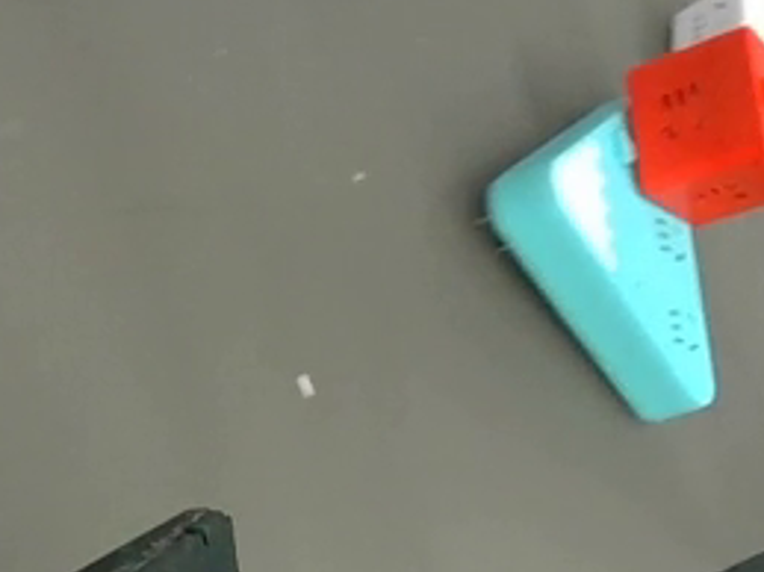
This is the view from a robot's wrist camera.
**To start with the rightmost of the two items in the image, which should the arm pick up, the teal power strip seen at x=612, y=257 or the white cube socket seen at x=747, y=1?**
The white cube socket

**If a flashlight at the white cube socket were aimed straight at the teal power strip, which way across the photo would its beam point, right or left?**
Left

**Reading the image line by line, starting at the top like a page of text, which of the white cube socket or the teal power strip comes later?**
The teal power strip

